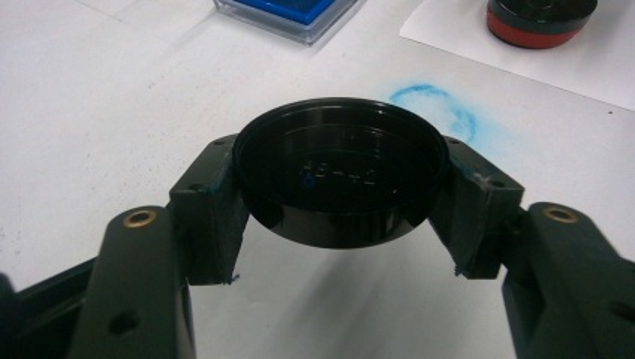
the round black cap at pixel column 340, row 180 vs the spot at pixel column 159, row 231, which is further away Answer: I'd go with the round black cap at pixel column 340, row 180.
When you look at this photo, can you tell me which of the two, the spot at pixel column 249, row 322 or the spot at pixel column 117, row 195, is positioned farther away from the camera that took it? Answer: It's the spot at pixel column 117, row 195.
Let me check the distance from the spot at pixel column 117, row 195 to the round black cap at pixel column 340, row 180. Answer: 12.5 centimeters or so.
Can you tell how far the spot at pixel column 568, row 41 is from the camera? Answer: 18.2 centimeters or so.
